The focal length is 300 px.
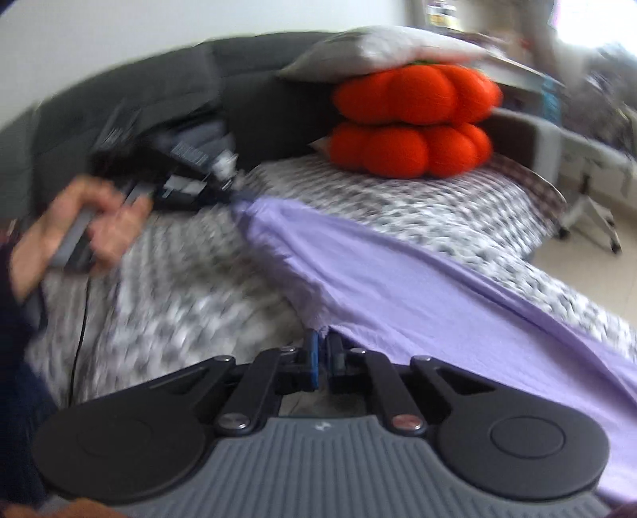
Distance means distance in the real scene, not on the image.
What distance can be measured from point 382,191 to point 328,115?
0.37m

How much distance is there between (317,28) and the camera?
86.1cm

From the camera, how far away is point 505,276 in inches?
10.11

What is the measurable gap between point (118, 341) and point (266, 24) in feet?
3.52

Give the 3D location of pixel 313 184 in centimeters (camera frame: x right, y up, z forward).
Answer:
(-1.1, 15.6, 56.1)

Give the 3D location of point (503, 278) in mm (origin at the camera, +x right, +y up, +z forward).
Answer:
(183, -13, 255)

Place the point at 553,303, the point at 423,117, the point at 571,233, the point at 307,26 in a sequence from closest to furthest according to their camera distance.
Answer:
the point at 553,303, the point at 423,117, the point at 307,26, the point at 571,233

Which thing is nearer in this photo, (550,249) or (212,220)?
(212,220)

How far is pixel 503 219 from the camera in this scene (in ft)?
1.51

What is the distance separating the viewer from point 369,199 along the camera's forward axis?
17.97 inches

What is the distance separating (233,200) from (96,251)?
0.499ft

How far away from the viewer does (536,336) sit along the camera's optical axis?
161 mm

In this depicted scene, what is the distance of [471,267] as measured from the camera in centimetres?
27.2

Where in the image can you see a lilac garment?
(398, 279)

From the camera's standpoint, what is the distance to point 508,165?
55.9cm

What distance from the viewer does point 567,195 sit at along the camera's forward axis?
1.17 m

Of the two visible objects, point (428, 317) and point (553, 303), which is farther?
point (553, 303)

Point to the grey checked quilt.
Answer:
[179, 287]

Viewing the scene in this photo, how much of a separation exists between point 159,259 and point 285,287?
25.2cm
